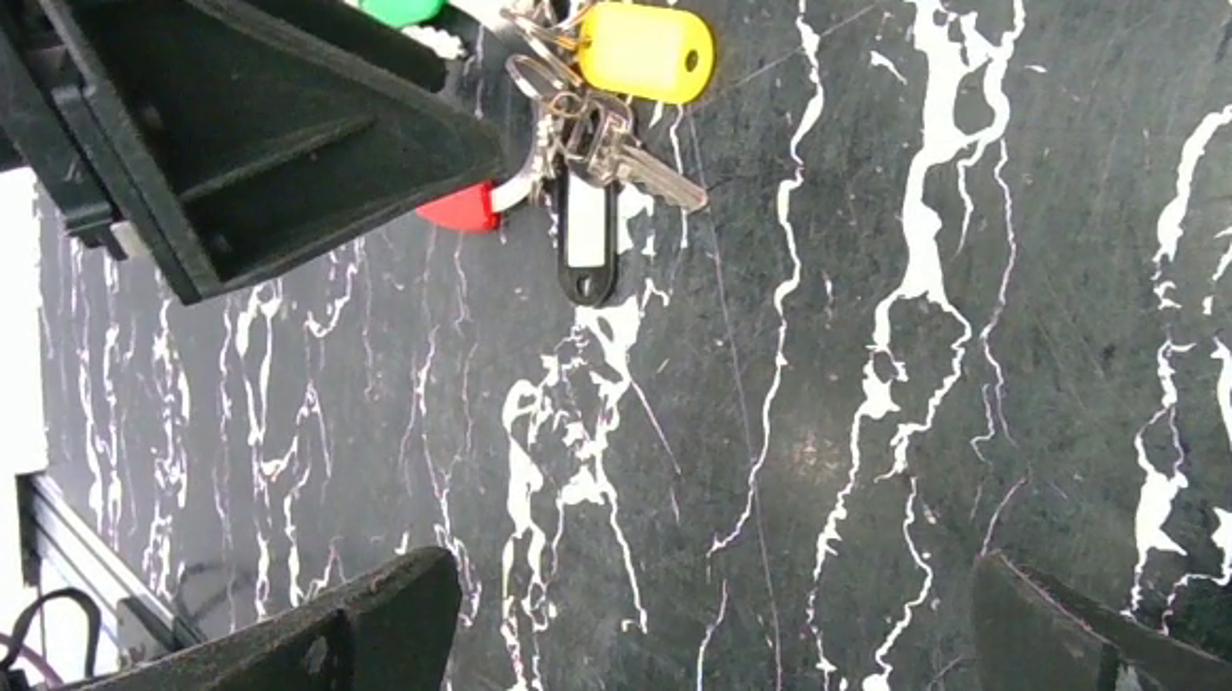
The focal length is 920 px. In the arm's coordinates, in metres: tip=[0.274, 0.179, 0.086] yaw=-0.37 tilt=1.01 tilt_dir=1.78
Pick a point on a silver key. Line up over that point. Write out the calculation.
Silver key: at (601, 151)
Where the gripper would land: (935, 514)
Offset right in the picture ≈ -0.105 m
Offset up in the picture ≈ 0.094 m
Picture right, in the arm's axes = (cos(yaw), sin(yaw)) = (cos(-0.37), sin(-0.37)) = (0.932, -0.362)
Picture up, in the arm's axes = (-sin(yaw), cos(yaw)) = (0.362, 0.932)
Move = offset right × picture right + offset up × picture up = -0.105 × (0.932, -0.362) + 0.094 × (0.362, 0.932) = (-0.064, 0.126) m
Goal = tip + move = (0.274, 0.179) + (-0.064, 0.126) = (0.210, 0.305) m
Distance to move = √((-0.064)² + 0.126²) = 0.141 m
Lined up already (within 0.02 m)? 0.141 ≥ 0.02, so no
